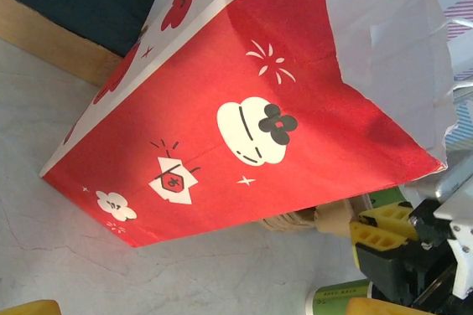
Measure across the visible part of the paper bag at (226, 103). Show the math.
Real span ~ 25.2 cm
Edge pixels: (65, 139), (448, 54)
Span in the image = sqrt((448 - 65)**2 + (139 - 54)**2) = 392 px
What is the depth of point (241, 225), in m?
0.42
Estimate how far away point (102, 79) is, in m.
0.33
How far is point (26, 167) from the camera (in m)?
0.28
